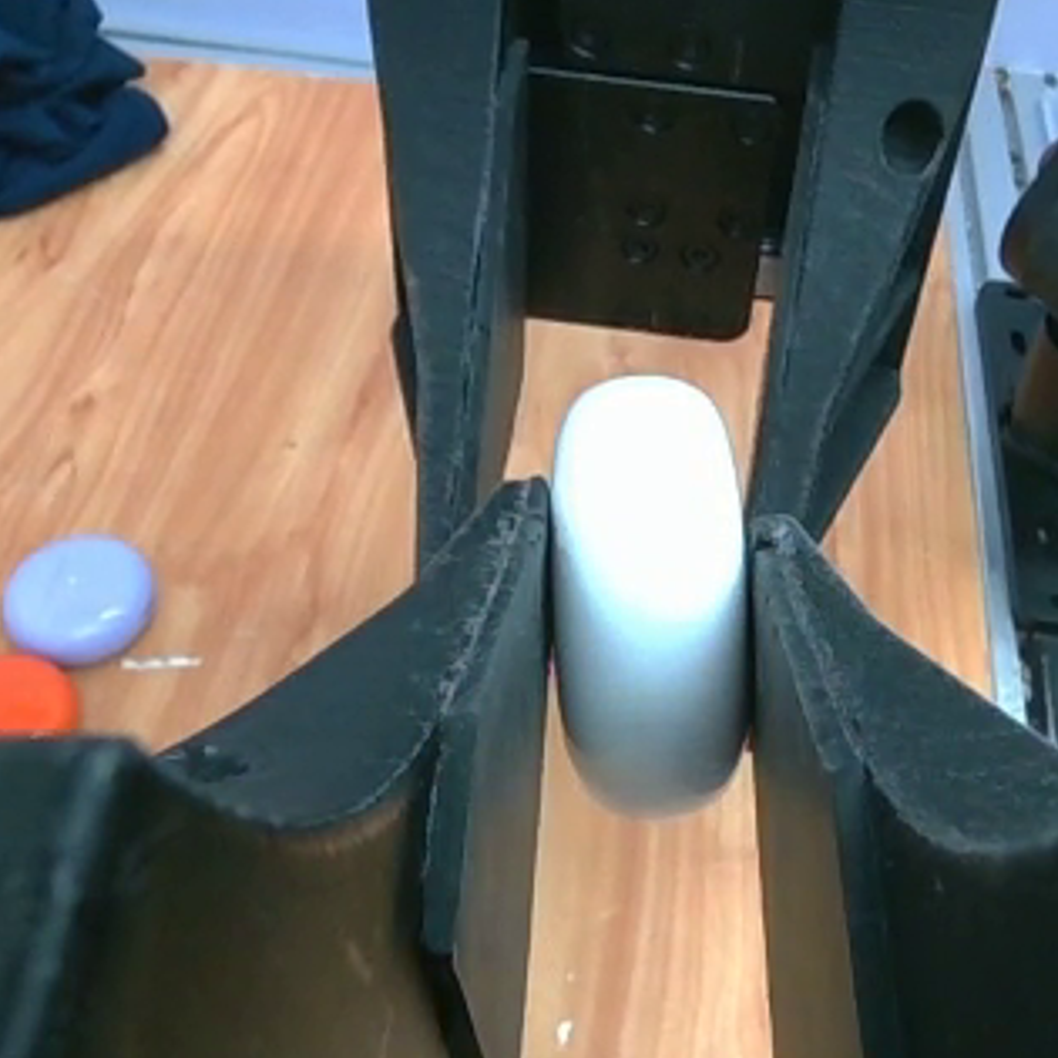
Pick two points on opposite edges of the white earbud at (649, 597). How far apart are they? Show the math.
Actual span ≈ 4.5 cm
Edge pixels: (642, 377), (657, 810)
Apparent span = √((657 - 642)² + (810 - 377)²) = 433 px
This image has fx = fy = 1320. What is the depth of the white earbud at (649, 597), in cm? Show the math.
Distance from the camera = focal length · actual span / apparent span = 1320 · 4.5 / 433 = 13.7 cm
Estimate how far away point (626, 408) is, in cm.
14.1
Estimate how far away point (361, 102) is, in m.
0.712
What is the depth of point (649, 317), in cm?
22.5
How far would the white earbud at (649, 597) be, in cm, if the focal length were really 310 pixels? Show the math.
Distance from the camera = focal length · actual span / apparent span = 310 · 4.5 / 433 = 3.2 cm
